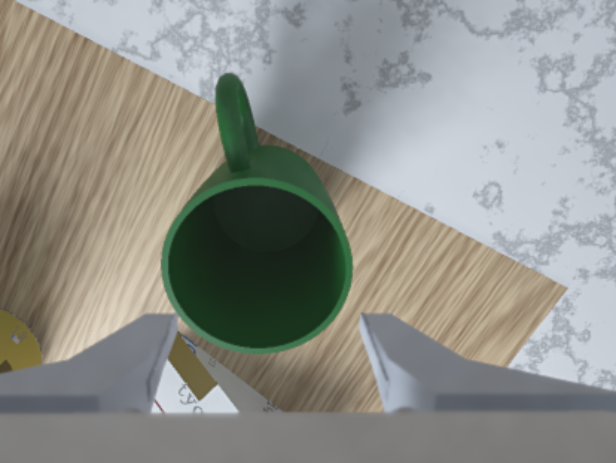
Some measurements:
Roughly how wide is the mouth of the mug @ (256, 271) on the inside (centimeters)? 7.3 centimetres
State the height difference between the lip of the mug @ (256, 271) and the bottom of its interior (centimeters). 9.6 centimetres
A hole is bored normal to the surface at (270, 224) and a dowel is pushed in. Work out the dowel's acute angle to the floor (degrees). 90 deg
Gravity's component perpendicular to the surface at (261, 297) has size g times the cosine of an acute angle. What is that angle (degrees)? 88 deg
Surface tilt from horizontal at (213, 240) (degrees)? 86 deg
